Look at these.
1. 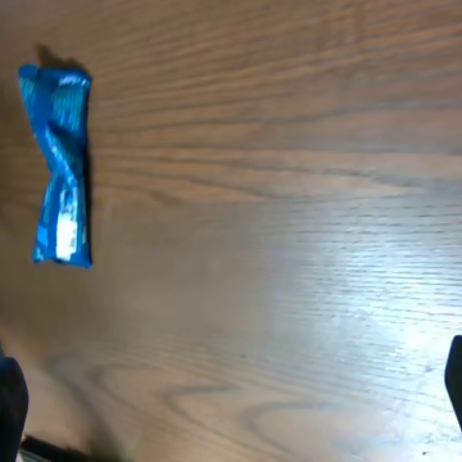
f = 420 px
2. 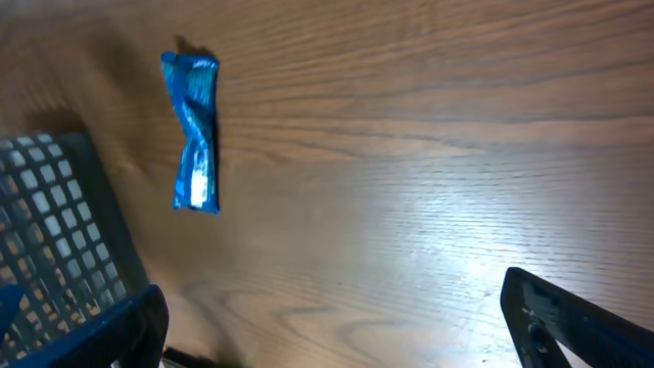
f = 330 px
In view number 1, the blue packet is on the left.
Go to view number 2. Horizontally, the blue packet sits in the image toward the left.
